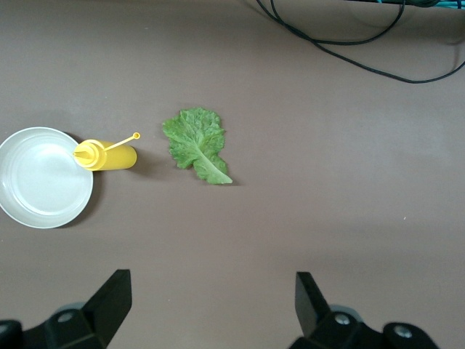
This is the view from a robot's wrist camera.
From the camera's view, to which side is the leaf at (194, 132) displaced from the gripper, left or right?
Left
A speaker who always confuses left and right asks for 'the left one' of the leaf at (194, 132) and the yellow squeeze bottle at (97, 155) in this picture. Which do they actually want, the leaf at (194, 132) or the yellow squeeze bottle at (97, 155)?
The leaf
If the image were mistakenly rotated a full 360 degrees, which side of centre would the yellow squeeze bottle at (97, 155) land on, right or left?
Left
